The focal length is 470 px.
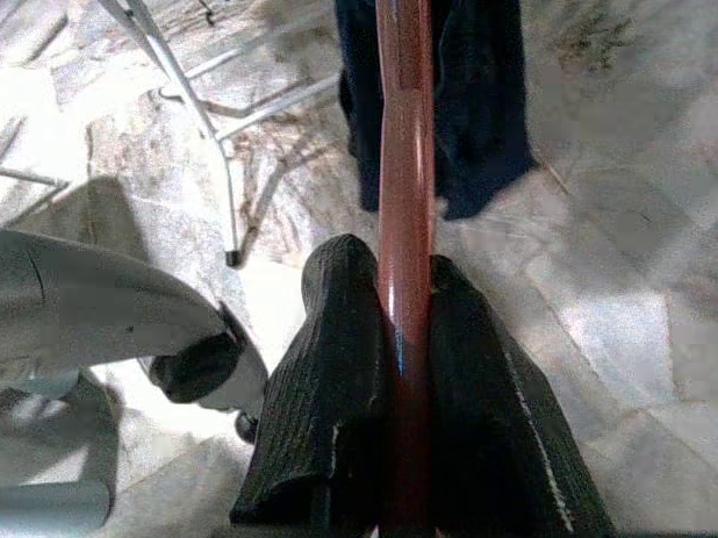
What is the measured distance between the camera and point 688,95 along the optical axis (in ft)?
2.858

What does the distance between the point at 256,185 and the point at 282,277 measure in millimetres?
236

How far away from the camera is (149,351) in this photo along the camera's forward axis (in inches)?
14.64

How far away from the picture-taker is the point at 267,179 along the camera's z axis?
39.33 inches

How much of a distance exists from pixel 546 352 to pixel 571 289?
113 mm

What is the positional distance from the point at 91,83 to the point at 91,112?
0.123m

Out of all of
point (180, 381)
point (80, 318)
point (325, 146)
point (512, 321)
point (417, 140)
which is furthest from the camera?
point (325, 146)

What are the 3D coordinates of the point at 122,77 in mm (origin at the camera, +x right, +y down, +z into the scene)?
(-658, -534, 1295)

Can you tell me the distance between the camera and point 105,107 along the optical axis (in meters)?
1.252

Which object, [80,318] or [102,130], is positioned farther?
[102,130]

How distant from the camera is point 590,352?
2.357ft

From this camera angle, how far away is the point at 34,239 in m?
0.282

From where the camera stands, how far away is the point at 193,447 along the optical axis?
2.652ft

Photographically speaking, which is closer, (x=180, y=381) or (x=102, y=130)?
(x=180, y=381)

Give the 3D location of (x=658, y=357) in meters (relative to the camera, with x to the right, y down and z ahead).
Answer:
(0.442, 0.130, 0.695)

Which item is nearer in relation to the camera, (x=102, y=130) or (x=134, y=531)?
(x=134, y=531)

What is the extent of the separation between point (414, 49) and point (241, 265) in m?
0.865

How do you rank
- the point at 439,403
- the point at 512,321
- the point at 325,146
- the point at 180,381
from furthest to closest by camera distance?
the point at 325,146, the point at 512,321, the point at 180,381, the point at 439,403

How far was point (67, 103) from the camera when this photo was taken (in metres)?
1.300

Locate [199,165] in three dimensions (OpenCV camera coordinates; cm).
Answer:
(-36.5, -23.7, 107.0)

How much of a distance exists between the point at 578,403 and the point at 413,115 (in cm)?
72.4

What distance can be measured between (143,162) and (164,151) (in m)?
0.056

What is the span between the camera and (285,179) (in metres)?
0.988
